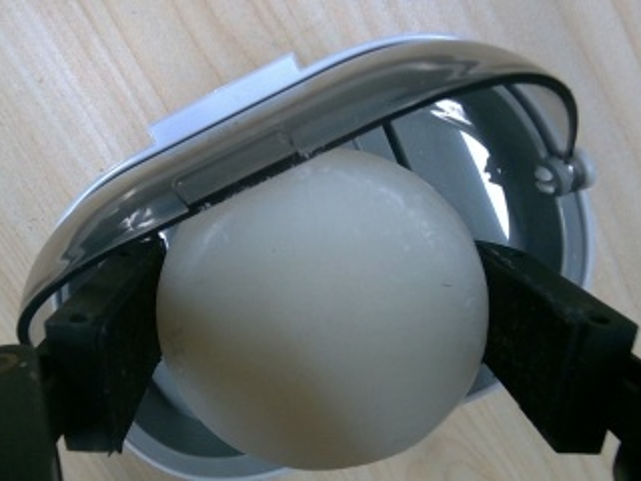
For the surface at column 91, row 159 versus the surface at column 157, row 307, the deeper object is the surface at column 91, row 159.
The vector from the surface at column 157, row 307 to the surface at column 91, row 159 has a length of 78 millimetres.
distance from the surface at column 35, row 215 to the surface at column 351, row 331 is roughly 121 millimetres
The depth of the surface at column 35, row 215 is 138 millimetres.
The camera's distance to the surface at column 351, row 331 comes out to 80 millimetres.
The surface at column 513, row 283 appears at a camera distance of 86 millimetres.
